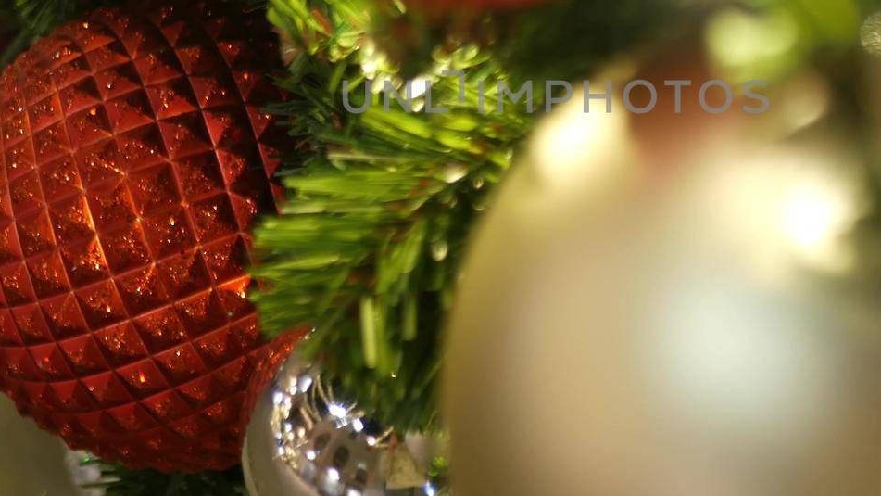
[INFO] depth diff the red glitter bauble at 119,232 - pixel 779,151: 10.7 centimetres
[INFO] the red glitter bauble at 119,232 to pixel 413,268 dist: 7.8 centimetres
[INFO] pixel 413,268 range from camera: 22.7 centimetres
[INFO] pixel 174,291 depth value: 28.4 centimetres
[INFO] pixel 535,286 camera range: 17.9 centimetres
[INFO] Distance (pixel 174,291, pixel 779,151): 14.4 centimetres
